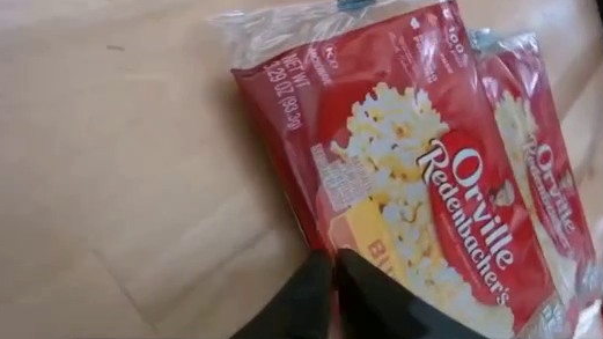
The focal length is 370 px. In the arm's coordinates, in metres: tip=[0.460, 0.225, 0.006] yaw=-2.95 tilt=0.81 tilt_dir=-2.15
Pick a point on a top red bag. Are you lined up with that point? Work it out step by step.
Top red bag: pixel (321, 226)
Where the gripper would land if it went straight down: (322, 263)
Error right in the picture ≈ -0.008 m
Error up in the picture ≈ 0.010 m
Picture right, in the arm's axes = (cos(yaw), sin(yaw)) = (cos(-2.95), sin(-2.95)) = (-0.982, -0.190)
Picture up, in the arm's axes = (-sin(yaw), cos(yaw)) = (0.190, -0.982)
Move = error right × picture right + error up × picture up = -0.008 × (-0.982, -0.190) + 0.010 × (0.190, -0.982) = (0.010, -0.008) m
Goal = tip + move = (0.460, 0.225) + (0.010, -0.008) = (0.470, 0.217) m
Distance to move = √(0.010² + (-0.008)²) = 0.013 m
Lined up (within 0.02 m)? 0.013 < 0.02, so yes
